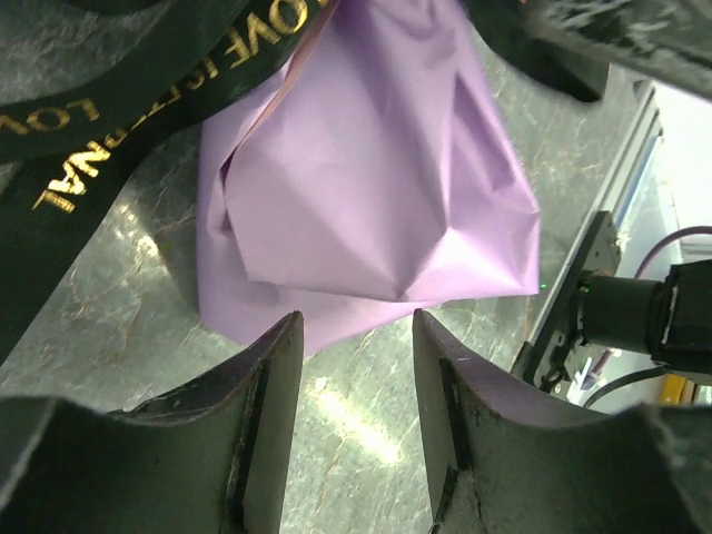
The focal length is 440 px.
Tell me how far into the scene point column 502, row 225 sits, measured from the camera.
0.168 m
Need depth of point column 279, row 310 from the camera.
0.156 m
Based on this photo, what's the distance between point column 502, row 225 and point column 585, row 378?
0.339 m
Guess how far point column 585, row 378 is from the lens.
0.432 m
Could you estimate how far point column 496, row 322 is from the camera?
0.317 m
